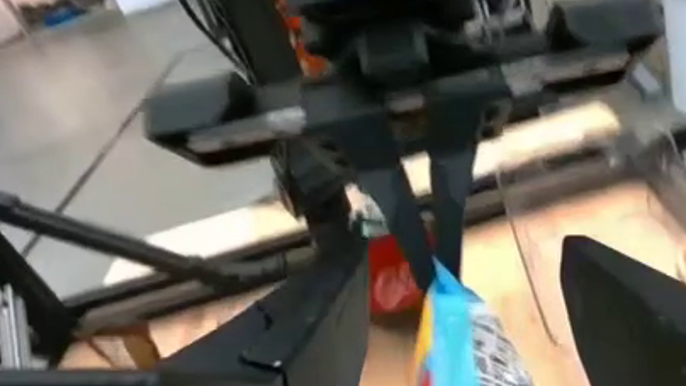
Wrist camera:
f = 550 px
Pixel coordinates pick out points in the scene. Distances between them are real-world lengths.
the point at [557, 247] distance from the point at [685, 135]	0.190 m.
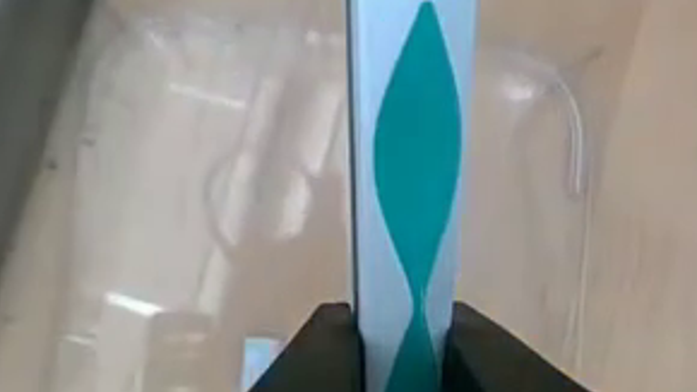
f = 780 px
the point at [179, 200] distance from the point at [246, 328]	0.040 m.
